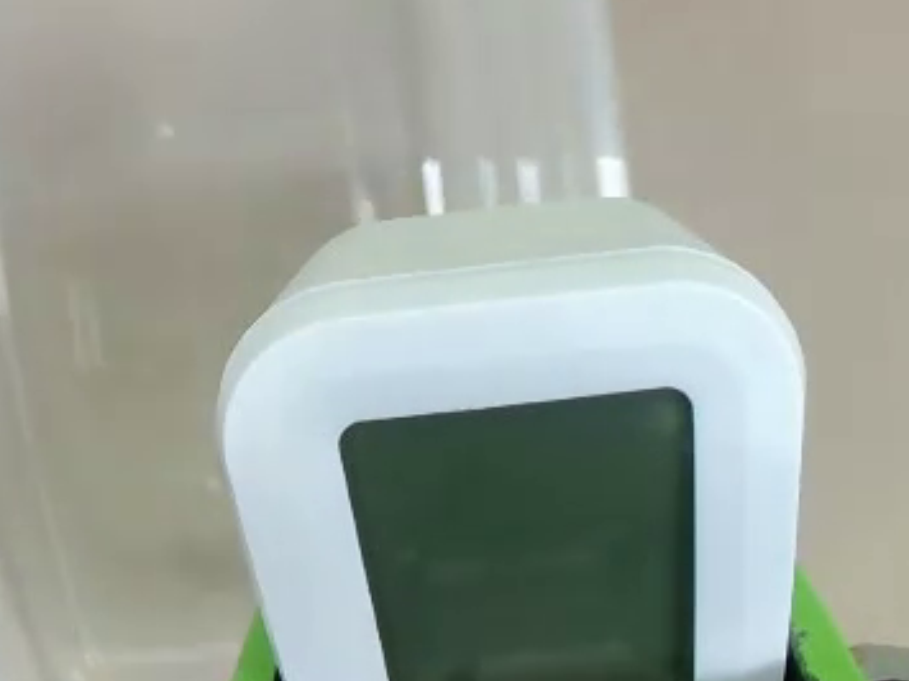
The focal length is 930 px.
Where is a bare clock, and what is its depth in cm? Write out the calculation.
Location: (523, 549)
Endpoints: (254, 566), (792, 547)
Size in pixels = sqrt((792 - 254)^2 + (566 - 547)^2) = 538 px
Actual size ≈ 6.6 cm
Depth = focal length * actual size / size in pixels = 930 * 6.6 / 538 = 11.4 cm
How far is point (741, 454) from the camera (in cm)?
10.4
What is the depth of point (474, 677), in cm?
11.3
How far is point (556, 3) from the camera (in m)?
0.29
